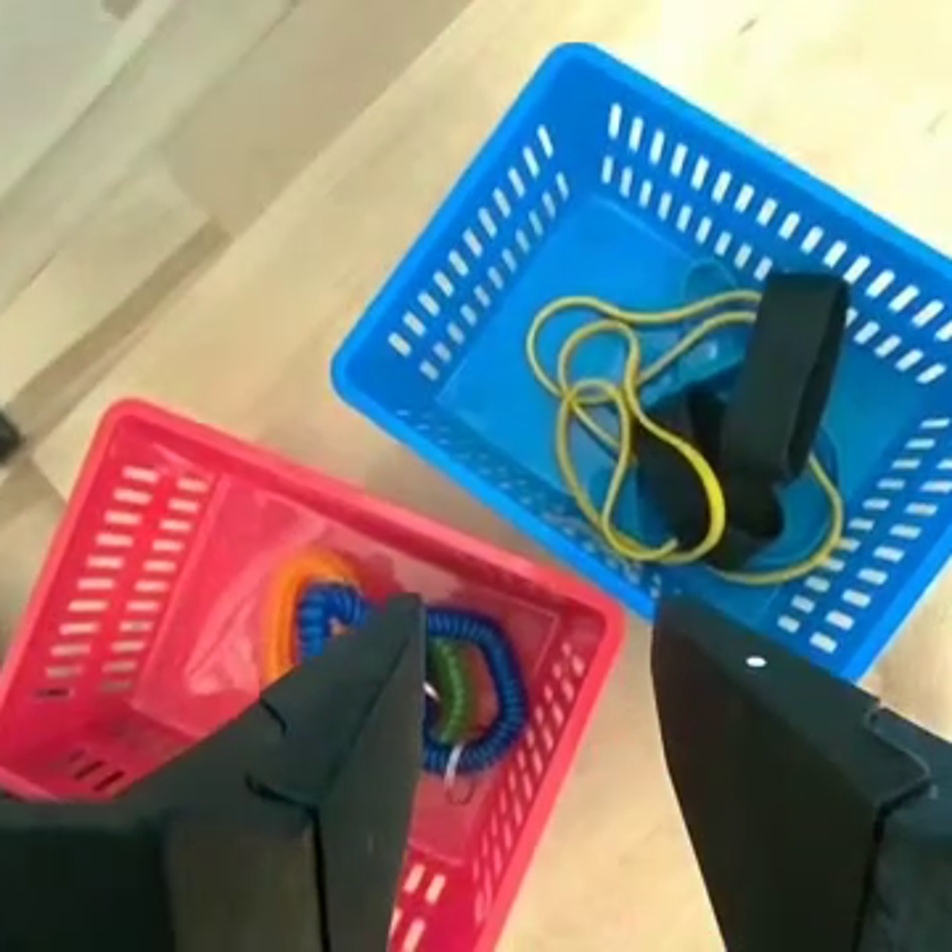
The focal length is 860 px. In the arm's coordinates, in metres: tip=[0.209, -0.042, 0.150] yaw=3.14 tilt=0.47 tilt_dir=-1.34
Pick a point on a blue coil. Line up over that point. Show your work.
Blue coil: pixel (329, 604)
Spot straight below the gripper: (550, 603)
Error right in the picture ≈ -0.069 m
Error up in the picture ≈ -0.001 m
Picture right, in the arm's axes = (cos(yaw), sin(yaw)) = (cos(3.14), sin(3.14)) = (-1.000, 0.002)
Picture up, in the arm's axes = (-sin(yaw), cos(yaw)) = (-0.002, -1.000)
Move = error right × picture right + error up × picture up = -0.069 × (-1.000, 0.002) + (-0.001) × (-0.002, -1.000) = (0.069, 0.001) m
Target = tip + move = (0.209, -0.042) + (0.069, 0.001) = (0.278, -0.041) m
Length of the move = √(0.069² + 0.001²) = 0.069 m
Lined up before moving (within 0.02 m)? 0.069 ≥ 0.02, so no
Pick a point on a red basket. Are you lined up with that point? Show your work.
Red basket: pixel (128, 675)
Spot straight below the gripper: (550, 603)
Error right in the picture ≈ -0.140 m
Error up in the picture ≈ -0.025 m
Picture right, in the arm's axes = (cos(yaw), sin(yaw)) = (cos(3.14), sin(3.14)) = (-1.000, 0.002)
Picture up, in the arm's axes = (-sin(yaw), cos(yaw)) = (-0.002, -1.000)
Move = error right × picture right + error up × picture up = -0.140 × (-1.000, 0.002) + (-0.025) × (-0.002, -1.000) = (0.140, 0.025) m
Target = tip + move = (0.209, -0.042) + (0.140, 0.025) = (0.349, -0.017) m
Length of the move = √(0.140² + 0.025²) = 0.142 m
Lined up (within 0.02 m)? 0.142 ≥ 0.02, so no
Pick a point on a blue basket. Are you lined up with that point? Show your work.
Blue basket: pixel (612, 194)
Spot straight below the gripper: (550, 603)
Error right in the picture ≈ 0.022 m
Error up in the picture ≈ 0.127 m
Picture right, in the arm's axes = (cos(yaw), sin(yaw)) = (cos(3.14), sin(3.14)) = (-1.000, 0.002)
Picture up, in the arm's axes = (-sin(yaw), cos(yaw)) = (-0.002, -1.000)
Move = error right × picture right + error up × picture up = 0.022 × (-1.000, 0.002) + 0.127 × (-0.002, -1.000) = (-0.022, -0.127) m
Target = tip + move = (0.209, -0.042) + (-0.022, -0.127) = (0.187, -0.169) m
Length of the move = √((-0.022)² + (-0.127)²) = 0.129 m
Lined up (within 0.02 m)? 0.129 ≥ 0.02, so no
